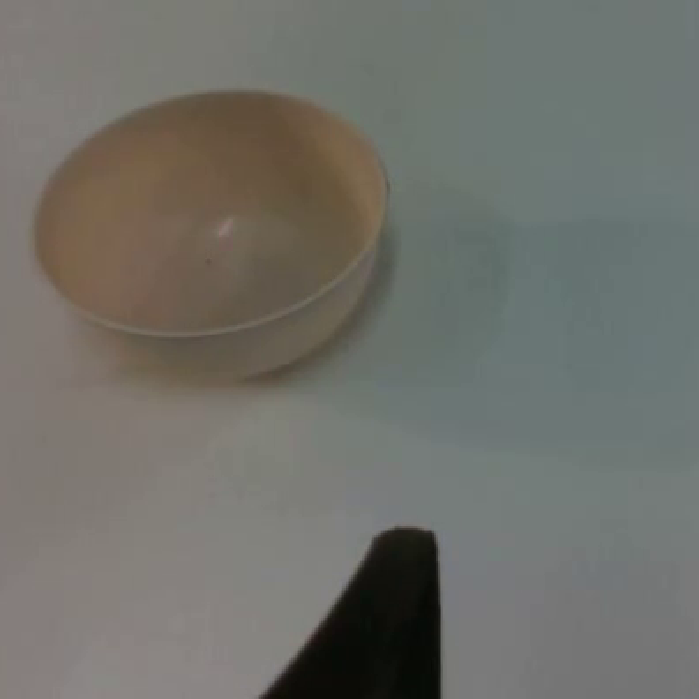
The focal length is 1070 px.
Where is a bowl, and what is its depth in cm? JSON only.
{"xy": [207, 230], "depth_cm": 52.6}
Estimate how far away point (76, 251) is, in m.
0.461
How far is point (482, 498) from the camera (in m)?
0.436
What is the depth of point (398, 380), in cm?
47.5
